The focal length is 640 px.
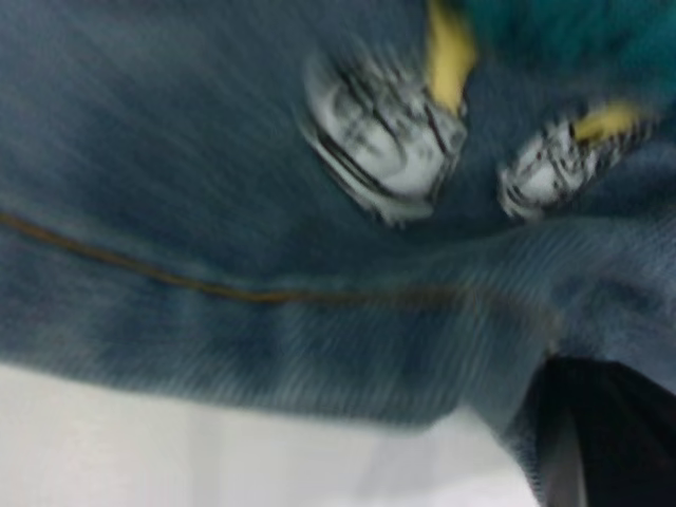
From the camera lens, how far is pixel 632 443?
9.7 centimetres

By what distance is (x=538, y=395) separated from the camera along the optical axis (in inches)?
4.75

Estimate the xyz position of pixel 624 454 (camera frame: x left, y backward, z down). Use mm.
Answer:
(-40, -93, 28)

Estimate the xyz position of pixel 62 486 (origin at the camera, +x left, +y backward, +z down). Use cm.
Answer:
(7.1, -16.4, 5.7)

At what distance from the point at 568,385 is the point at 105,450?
0.113 meters

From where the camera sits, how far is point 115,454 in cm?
16.4

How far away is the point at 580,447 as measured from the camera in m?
0.095

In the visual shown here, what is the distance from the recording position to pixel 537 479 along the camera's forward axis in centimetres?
11.9

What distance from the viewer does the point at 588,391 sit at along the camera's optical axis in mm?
110

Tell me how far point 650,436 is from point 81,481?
0.439 feet

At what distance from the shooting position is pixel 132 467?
0.167 meters

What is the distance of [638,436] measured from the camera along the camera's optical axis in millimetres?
98

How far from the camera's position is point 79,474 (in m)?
0.164

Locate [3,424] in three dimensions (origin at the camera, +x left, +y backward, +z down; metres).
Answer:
(0.079, -0.151, 0.038)
